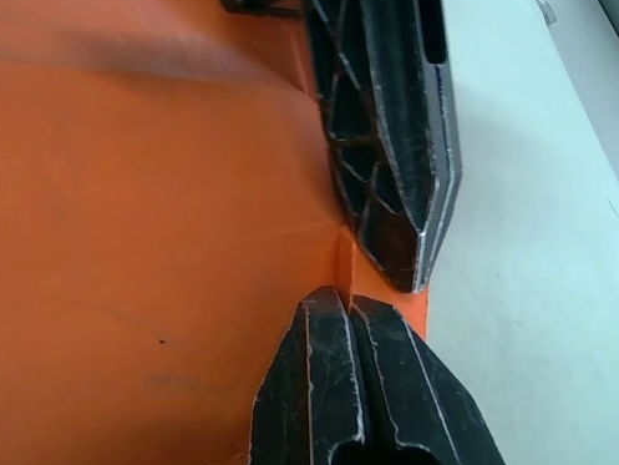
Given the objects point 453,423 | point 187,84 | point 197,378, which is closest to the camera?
point 453,423

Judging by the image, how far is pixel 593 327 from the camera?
178mm

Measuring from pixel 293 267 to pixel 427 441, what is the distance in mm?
57

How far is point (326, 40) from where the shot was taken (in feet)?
0.336

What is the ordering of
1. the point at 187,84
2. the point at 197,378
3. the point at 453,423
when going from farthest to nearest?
1. the point at 187,84
2. the point at 197,378
3. the point at 453,423

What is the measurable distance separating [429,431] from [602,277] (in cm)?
17.3

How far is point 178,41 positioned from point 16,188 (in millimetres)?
59

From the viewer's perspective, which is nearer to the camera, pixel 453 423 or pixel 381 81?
pixel 453 423

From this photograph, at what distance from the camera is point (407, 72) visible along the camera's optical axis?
97 mm

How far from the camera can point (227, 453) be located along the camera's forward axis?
8.4 cm

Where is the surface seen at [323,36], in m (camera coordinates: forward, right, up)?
(0.103, 0.003, 0.041)

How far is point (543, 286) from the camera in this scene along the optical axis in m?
0.173

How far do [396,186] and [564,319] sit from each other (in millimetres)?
110

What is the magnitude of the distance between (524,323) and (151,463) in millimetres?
125

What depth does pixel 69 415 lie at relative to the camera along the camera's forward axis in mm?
80

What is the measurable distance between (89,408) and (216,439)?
2.2 centimetres

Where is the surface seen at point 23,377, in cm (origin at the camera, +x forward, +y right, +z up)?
(8.0, -4.8, -2.4)

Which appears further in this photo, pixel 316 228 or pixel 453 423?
pixel 316 228

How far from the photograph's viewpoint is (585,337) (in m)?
0.173

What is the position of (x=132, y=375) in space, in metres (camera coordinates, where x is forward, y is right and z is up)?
(0.086, -0.032, -0.026)

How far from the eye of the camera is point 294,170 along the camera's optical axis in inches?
4.80

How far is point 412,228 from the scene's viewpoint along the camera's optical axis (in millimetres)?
102

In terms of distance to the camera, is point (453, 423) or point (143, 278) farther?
point (143, 278)
